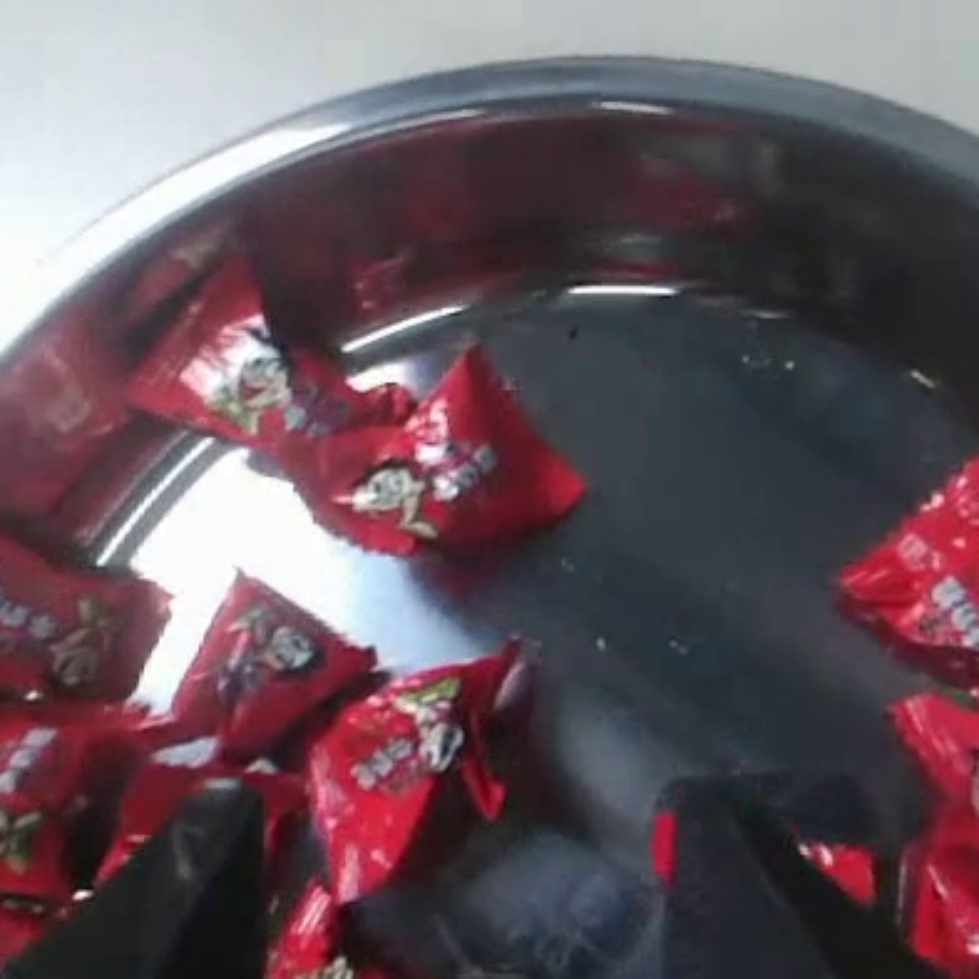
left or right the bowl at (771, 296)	right
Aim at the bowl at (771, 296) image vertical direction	up
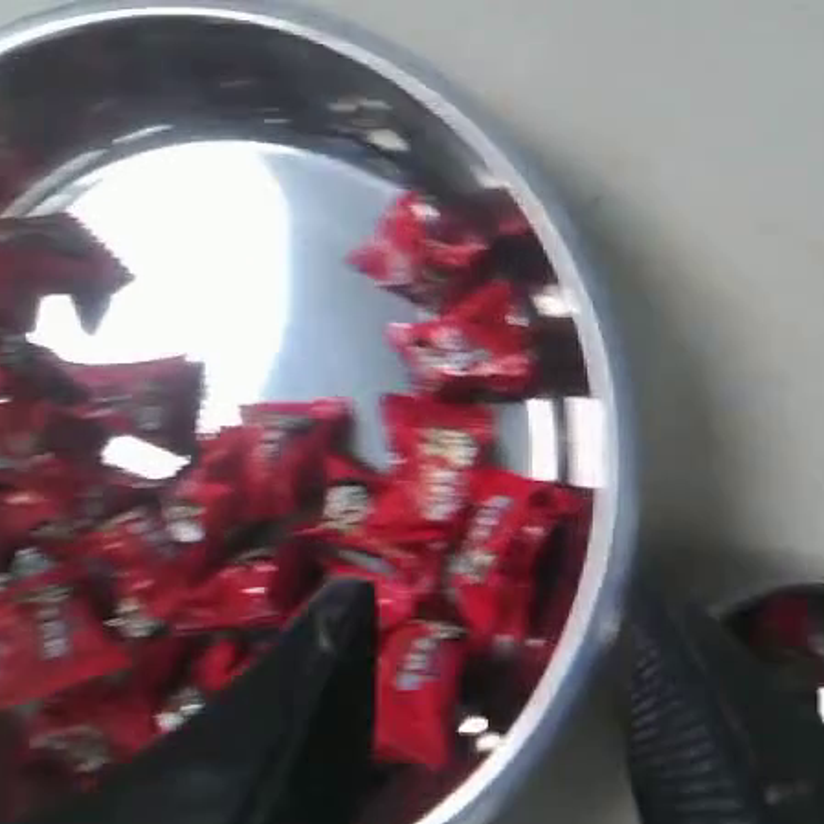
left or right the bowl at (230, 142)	left
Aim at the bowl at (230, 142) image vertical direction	up
